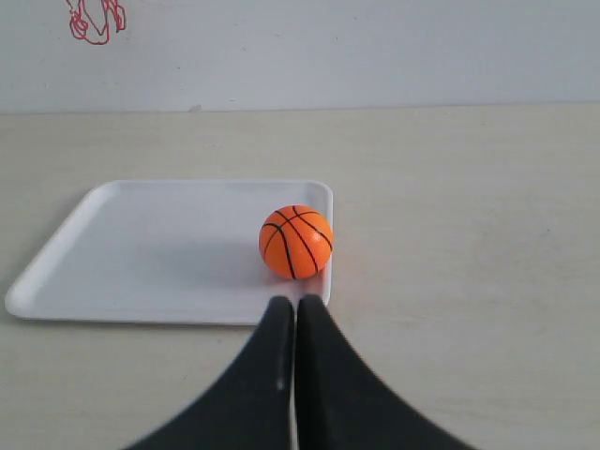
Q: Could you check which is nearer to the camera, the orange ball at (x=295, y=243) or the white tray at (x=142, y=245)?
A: The orange ball.
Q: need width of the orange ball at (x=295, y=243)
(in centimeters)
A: Roughly 5.8 centimetres.
